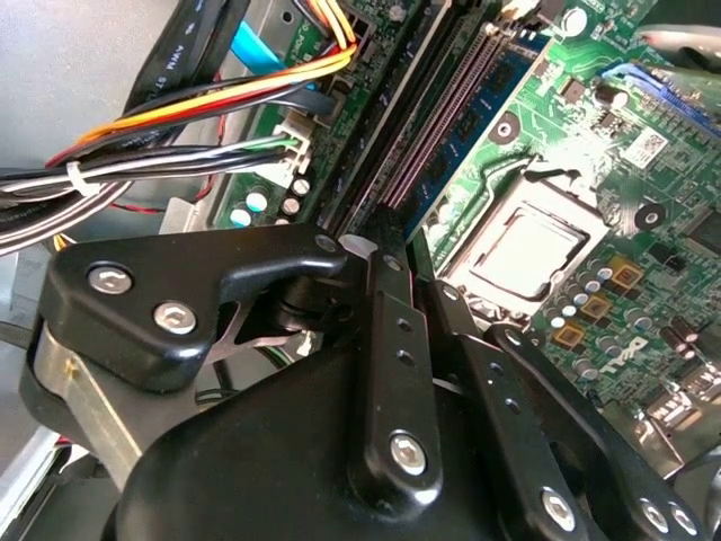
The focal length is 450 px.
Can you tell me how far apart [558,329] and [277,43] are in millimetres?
167

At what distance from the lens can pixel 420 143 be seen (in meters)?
0.159

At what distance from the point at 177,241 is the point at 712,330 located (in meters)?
0.238

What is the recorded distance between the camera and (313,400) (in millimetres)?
78

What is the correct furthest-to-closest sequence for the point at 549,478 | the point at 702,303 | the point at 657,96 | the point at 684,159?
the point at 702,303, the point at 684,159, the point at 657,96, the point at 549,478

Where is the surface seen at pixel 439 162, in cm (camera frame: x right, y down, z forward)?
(2.8, -3.7, 15.7)

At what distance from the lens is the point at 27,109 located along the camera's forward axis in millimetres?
173

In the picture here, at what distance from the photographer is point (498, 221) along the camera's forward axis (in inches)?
6.96

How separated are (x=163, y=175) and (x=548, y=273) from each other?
5.96 inches

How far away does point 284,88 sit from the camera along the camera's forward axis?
0.115 metres

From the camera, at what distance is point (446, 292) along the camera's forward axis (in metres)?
0.135

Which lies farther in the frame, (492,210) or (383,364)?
(492,210)

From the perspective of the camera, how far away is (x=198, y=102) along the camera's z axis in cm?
10.9

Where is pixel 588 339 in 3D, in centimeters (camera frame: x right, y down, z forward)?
(11.1, 3.5, 21.4)

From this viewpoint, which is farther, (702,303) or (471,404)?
(702,303)

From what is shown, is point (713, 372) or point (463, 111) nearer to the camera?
point (463, 111)

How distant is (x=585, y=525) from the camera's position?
66 mm

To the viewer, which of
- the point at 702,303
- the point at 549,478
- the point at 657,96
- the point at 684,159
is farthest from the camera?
the point at 702,303

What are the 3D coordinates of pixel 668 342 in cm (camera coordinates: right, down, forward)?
(14.7, 3.6, 21.0)

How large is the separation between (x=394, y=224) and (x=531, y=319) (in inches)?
3.49

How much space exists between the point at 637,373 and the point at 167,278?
235 mm

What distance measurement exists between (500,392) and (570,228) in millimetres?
112

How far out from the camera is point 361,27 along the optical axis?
131 millimetres
